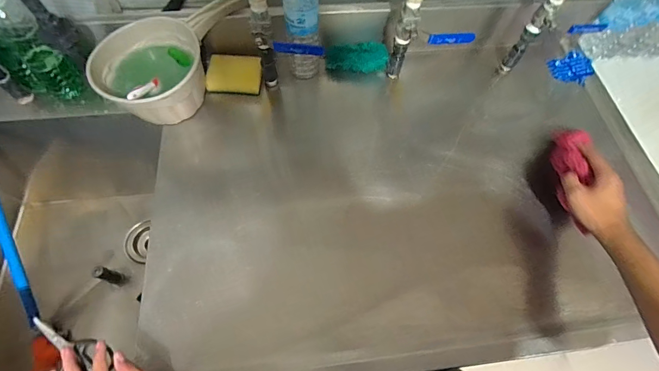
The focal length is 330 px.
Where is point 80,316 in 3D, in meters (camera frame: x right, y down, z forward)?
(-0.593, 0.312, 0.776)

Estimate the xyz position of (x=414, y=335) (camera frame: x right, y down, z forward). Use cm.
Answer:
(12.3, 21.6, 47.0)

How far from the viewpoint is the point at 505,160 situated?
0.59 m

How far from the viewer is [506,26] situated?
0.67 metres

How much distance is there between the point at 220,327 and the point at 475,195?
0.47 meters

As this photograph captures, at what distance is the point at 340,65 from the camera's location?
659mm

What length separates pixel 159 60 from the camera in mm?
583

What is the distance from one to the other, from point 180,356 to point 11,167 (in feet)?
2.24

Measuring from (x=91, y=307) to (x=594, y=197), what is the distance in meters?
1.04

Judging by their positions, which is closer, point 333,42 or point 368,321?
point 368,321

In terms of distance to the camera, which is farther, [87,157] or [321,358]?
[87,157]

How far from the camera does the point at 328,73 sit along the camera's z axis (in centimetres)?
67.4

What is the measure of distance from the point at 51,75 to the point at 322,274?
1.894ft

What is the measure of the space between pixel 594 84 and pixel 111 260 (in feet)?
3.89

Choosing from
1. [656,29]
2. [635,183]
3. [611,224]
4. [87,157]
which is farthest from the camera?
[87,157]

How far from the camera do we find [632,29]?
2.266 ft

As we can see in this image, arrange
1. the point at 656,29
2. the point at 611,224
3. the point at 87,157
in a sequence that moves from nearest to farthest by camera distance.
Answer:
the point at 611,224 → the point at 656,29 → the point at 87,157

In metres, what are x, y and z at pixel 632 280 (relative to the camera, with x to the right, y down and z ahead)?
(0.377, 0.118, 0.406)

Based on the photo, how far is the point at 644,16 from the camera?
2.168 ft

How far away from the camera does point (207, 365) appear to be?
0.45 meters

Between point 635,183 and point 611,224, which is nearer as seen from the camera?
point 611,224

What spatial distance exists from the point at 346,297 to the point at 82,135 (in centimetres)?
85.0

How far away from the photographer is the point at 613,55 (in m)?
0.76
